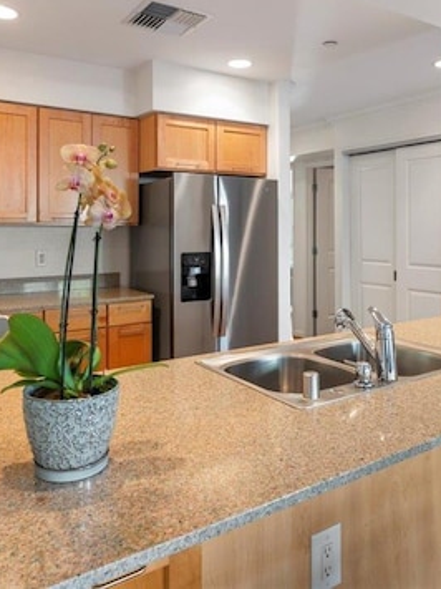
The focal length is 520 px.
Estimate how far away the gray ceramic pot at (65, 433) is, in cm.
86.9
